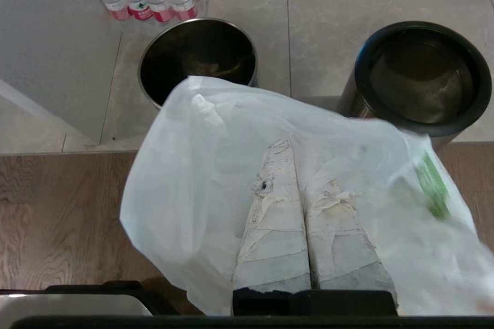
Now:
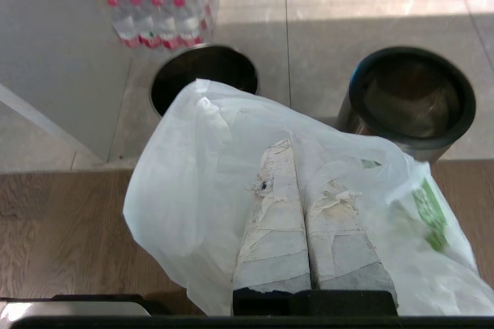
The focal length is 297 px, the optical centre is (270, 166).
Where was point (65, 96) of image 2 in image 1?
[49, 75]
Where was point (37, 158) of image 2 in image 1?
[26, 140]
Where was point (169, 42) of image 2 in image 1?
[160, 14]
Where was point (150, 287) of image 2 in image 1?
[147, 272]
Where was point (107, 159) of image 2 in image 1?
[99, 141]
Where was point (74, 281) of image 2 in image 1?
[71, 266]
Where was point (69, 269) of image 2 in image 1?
[65, 254]
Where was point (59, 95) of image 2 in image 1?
[43, 74]
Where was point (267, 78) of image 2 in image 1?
[265, 54]
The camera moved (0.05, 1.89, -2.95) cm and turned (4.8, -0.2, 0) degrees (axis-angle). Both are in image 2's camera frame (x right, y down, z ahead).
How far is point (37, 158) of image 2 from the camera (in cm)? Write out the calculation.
Same point in image 1: (26, 140)
Lens distortion: small
With the camera's turn undone = (26, 140) rotated by (-4.8, 0.2, 0) degrees = (29, 165)
Parallax in x = 29 - 37 = -8 px, too small to triangulate
Depth by eye ≈ 86.0 cm
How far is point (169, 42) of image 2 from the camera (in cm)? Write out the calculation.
Same point in image 1: (160, 14)
Lens distortion: small
With the camera's turn undone = (160, 14) rotated by (-4.8, 0.2, 0) degrees = (165, 44)
Parallax in x = 165 - 169 = -4 px, too small to triangulate
Depth by eye ≈ 89.3 cm
